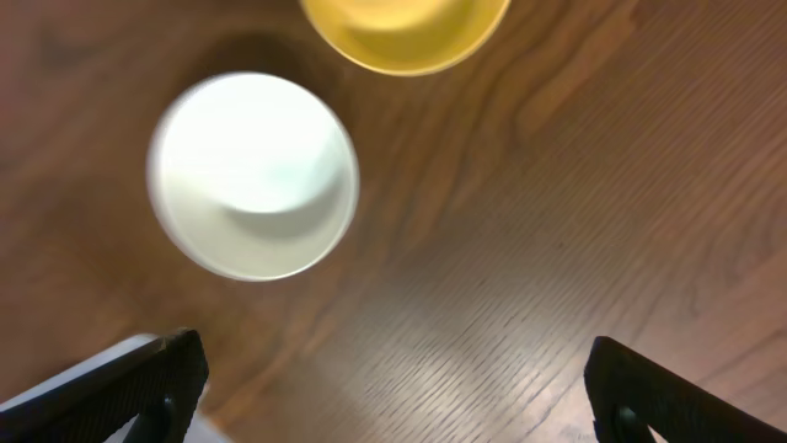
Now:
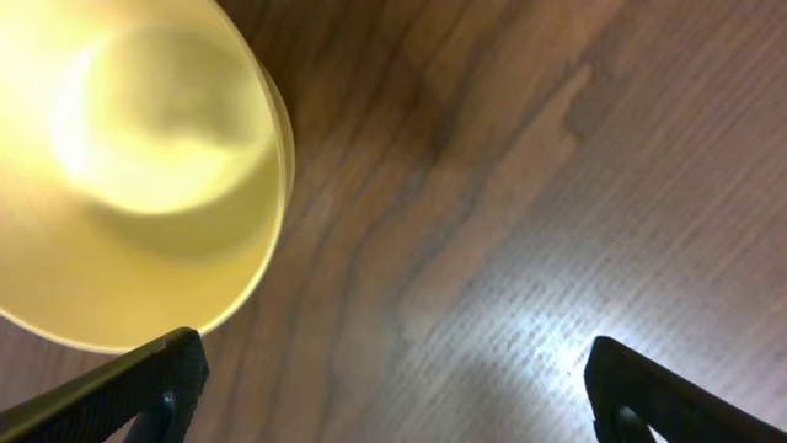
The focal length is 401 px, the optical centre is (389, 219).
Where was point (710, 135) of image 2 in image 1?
[709, 31]
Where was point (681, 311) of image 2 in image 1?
[681, 140]
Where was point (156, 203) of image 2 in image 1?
[376, 18]
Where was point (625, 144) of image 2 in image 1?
[662, 29]
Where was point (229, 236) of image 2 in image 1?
[419, 46]
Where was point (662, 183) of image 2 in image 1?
[680, 56]
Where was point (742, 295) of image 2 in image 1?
[716, 134]
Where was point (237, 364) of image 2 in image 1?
[398, 140]
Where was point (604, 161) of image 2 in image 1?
[650, 37]
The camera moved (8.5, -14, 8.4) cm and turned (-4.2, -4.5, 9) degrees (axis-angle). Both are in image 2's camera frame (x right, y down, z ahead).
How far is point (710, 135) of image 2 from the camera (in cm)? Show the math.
Match in image 1: (709, 31)
Lens distortion: small
With the camera's turn undone = (709, 31) rotated by (4.2, 4.5, -9) degrees = (740, -78)
Shift in y = -78 − 135 = -213 px
Pixels from centre = -78 − 219 = -297 px
Depth = (focal length × move down − pixels from centre × move ahead) ÷ shift = (401 × (-14) − (-297) × 8.4) ÷ (-213) = (-5614 − (-2494.8)) ÷ (-213) = -3119.2 ÷ (-213) = 14.6 cm
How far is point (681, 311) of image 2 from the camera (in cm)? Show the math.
Match in image 1: (681, 140)
Lens distortion: small
With the camera's turn undone = (681, 140) rotated by (4.2, 4.5, -9) degrees = (719, 51)
Shift in y = 51 − 311 = -260 px
Pixels from centre = 51 − 219 = -168 px
Depth = (focal length × move down − pixels from centre × move ahead) ÷ shift = (401 × (-14) − (-168) × 8.4) ÷ (-260) = (-5614 − (-1411.2)) ÷ (-260) = -4202.8 ÷ (-260) = 16.2 cm
